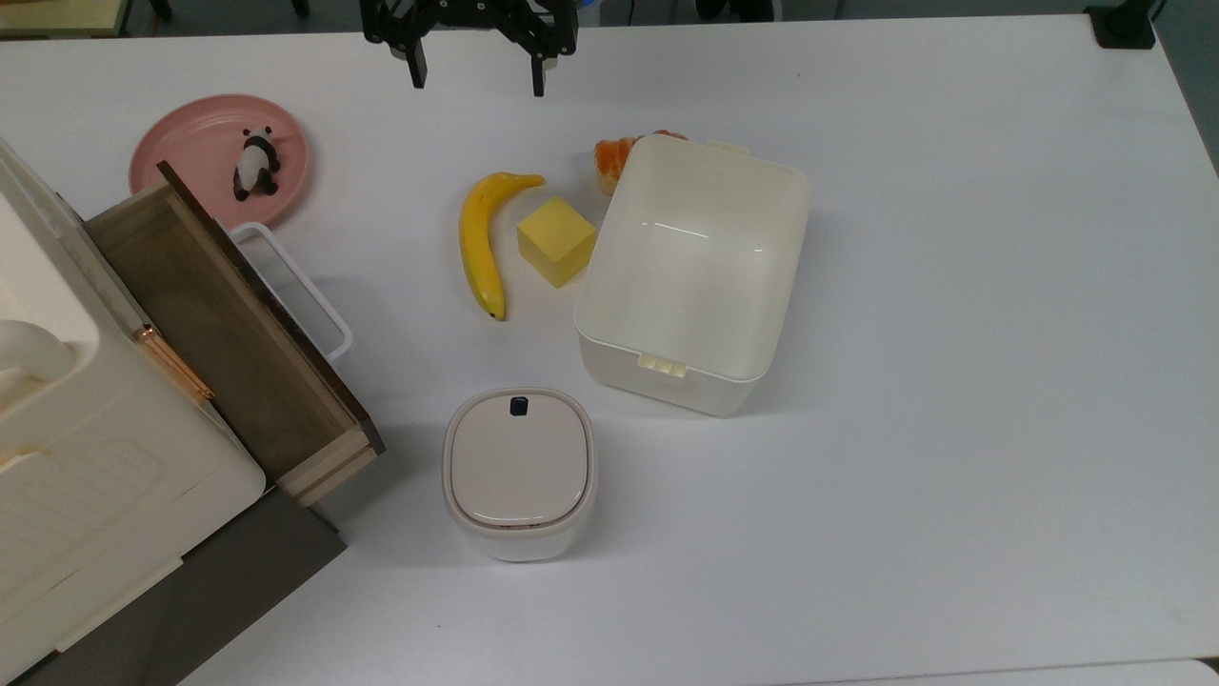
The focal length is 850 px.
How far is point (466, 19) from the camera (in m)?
0.59
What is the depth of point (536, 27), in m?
0.62
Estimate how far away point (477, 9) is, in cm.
57.3
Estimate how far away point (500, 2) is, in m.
0.58
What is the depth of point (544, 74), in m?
0.64
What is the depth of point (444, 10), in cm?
57.6
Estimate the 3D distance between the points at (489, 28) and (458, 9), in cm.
2.5
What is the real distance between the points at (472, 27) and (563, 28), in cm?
6.5
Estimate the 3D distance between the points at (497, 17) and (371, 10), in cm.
8.9
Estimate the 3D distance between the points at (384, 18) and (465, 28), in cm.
6.4
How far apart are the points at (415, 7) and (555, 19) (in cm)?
10.3
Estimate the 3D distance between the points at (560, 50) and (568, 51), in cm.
0.6
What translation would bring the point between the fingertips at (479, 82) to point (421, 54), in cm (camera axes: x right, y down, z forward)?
-4.2, -1.7, -1.2
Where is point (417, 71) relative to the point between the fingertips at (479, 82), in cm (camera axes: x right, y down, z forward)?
-4.4, -0.3, -1.7
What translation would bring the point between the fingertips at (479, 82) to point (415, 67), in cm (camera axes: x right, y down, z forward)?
-4.4, -0.5, -2.2
